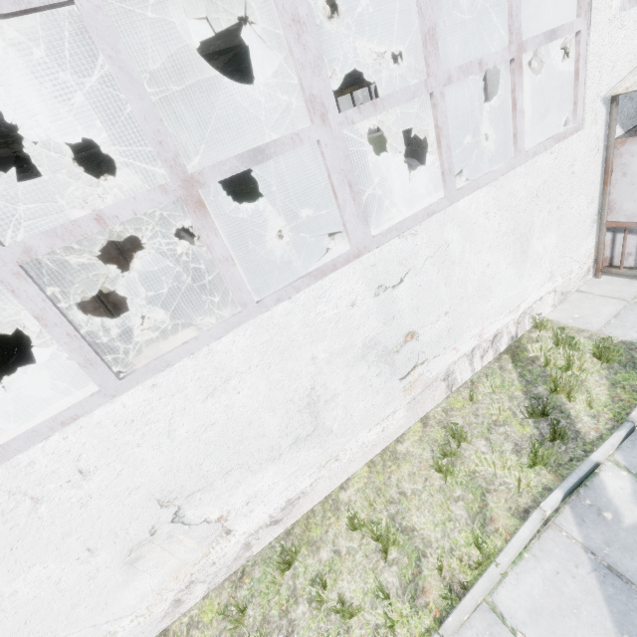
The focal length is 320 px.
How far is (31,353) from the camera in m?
14.3

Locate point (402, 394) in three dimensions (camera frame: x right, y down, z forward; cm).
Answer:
(114, 104, 434)

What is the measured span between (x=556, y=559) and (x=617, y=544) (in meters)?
0.54

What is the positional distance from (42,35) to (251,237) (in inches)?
399

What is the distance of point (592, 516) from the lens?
3.10 metres

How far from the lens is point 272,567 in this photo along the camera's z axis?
145 inches

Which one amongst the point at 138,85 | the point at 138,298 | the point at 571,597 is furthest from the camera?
the point at 138,298

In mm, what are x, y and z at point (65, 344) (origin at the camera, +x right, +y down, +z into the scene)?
(-1880, 196, 2363)

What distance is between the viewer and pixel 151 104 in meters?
2.20

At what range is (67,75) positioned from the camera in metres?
7.51

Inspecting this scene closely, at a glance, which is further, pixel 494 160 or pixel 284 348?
pixel 494 160

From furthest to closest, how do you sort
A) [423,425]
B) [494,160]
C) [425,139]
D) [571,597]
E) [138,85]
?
1. [425,139]
2. [494,160]
3. [423,425]
4. [571,597]
5. [138,85]

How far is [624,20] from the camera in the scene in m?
4.27

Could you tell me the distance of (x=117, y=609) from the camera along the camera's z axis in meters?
3.19

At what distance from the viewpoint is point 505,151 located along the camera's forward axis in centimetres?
1047

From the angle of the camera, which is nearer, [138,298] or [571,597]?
[571,597]

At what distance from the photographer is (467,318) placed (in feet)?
14.8

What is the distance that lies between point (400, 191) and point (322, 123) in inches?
405

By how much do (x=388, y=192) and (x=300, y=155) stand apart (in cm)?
1148

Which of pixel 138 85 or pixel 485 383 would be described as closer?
pixel 138 85

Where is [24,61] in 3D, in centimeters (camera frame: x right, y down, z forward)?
(-579, -507, 627)

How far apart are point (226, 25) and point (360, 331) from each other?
31.3 ft

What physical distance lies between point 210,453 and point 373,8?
15.7m
